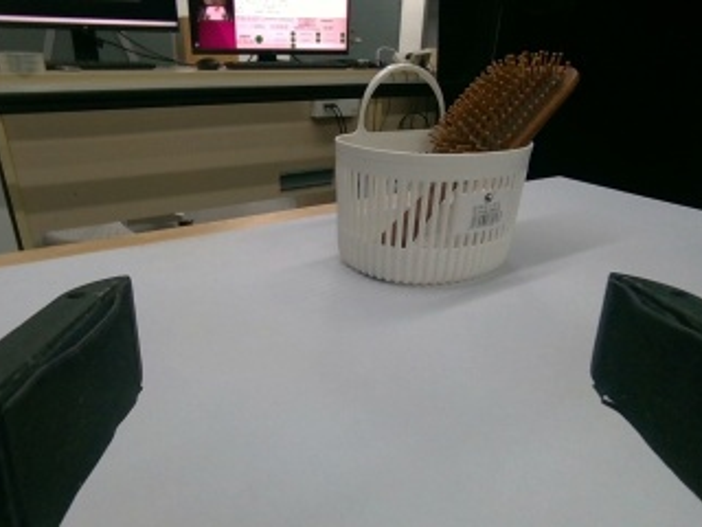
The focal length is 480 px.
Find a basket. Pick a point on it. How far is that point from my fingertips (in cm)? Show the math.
Where the fingertips would meet: pixel (355, 295), depth ≈ 11.4 cm
Basket: pixel (428, 203), depth ≈ 33.6 cm
Forward = object depth - fingertip depth = 33.6 - 11.4 = 22.2 cm
Right of the fingertips ≈ 7.1 cm
Down from the fingertips ≈ -5.0 cm
Distance = √(forward² + right² + down²) = √(22.2² + 7.1² + (-5.0)²) = 23.8 cm
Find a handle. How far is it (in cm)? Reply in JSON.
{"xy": [389, 71], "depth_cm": 40.3}
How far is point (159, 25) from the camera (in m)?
1.61
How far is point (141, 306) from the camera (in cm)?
33.8
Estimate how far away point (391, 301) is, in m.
0.34
